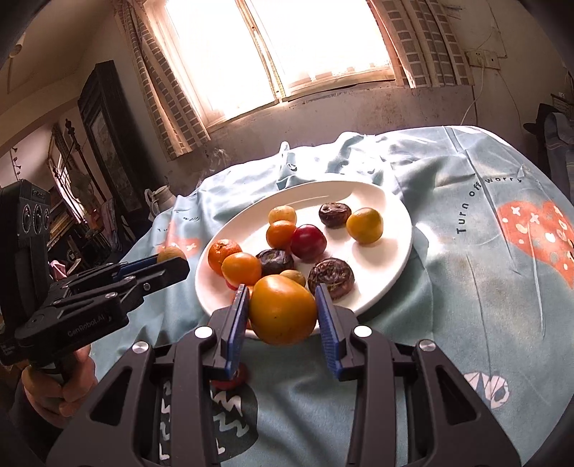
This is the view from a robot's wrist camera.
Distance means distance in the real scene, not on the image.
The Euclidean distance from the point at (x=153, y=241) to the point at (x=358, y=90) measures 95.0cm.
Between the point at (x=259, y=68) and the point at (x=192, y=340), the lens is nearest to the point at (x=192, y=340).
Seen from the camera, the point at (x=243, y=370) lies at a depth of 15.6cm.
